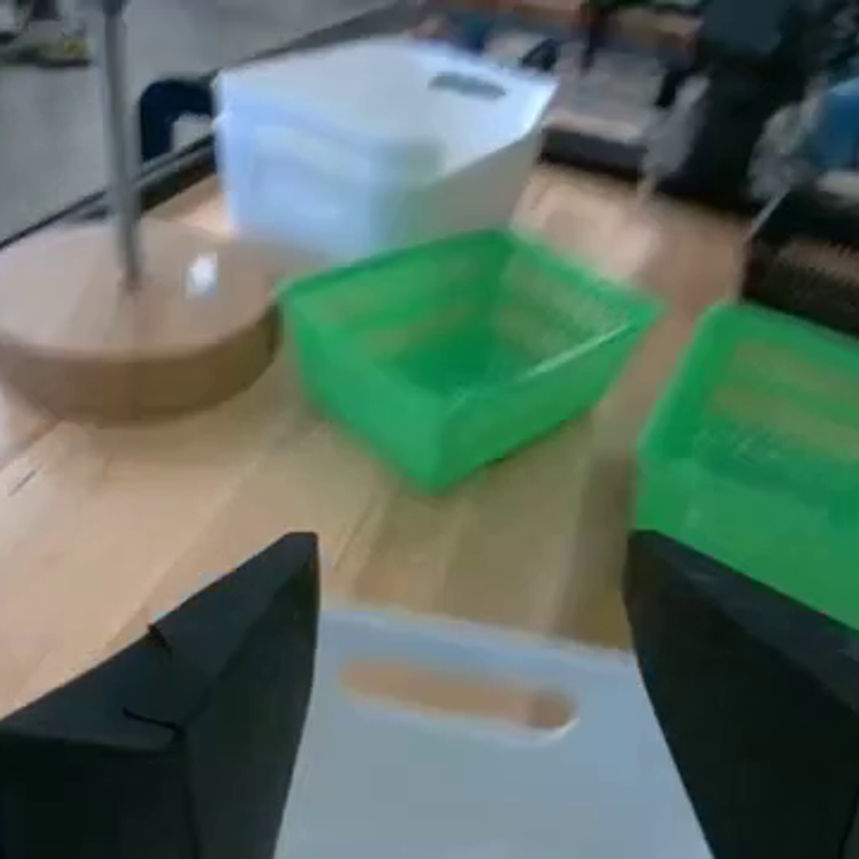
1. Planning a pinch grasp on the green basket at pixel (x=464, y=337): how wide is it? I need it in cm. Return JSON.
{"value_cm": 16.7}
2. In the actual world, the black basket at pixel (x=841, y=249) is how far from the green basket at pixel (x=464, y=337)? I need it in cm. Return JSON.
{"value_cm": 31.0}
